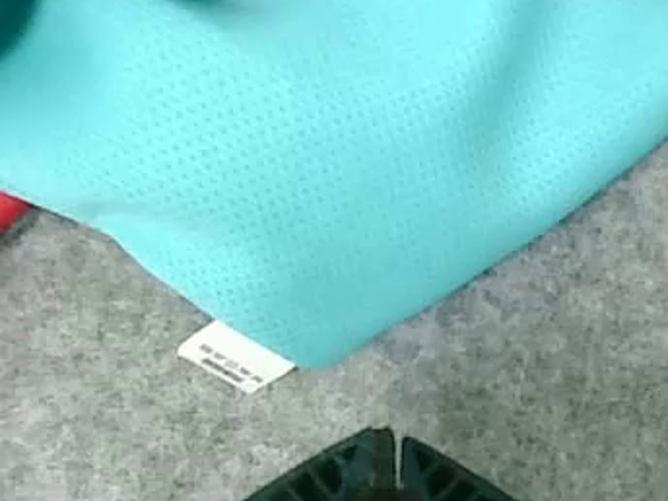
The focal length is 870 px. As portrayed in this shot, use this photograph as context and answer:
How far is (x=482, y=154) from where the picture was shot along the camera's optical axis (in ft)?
0.40

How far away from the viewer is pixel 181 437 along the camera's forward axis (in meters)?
0.14

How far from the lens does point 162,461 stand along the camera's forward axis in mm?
143

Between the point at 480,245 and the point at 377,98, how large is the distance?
0.089 feet

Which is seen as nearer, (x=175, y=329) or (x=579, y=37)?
(x=579, y=37)

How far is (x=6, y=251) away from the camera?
0.508ft

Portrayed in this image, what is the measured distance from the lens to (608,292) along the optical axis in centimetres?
13.3

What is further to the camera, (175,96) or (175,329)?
(175,329)

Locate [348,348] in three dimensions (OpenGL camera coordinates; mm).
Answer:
(2, -15, -131)

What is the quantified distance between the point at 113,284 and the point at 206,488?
0.120 feet

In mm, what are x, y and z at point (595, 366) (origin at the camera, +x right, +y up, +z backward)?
(40, -18, -131)

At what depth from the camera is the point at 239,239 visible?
0.12 meters

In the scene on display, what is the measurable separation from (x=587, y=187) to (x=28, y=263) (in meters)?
0.09

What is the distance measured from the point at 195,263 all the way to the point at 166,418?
0.118 ft

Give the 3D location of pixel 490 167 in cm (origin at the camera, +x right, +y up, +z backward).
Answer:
(2.2, 1.2, -12.3)

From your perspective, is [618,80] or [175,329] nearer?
[618,80]

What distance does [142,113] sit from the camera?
0.12m

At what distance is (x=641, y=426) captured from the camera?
12.8cm

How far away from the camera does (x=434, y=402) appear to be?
0.444 feet

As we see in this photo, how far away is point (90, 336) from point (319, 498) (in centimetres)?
5.5
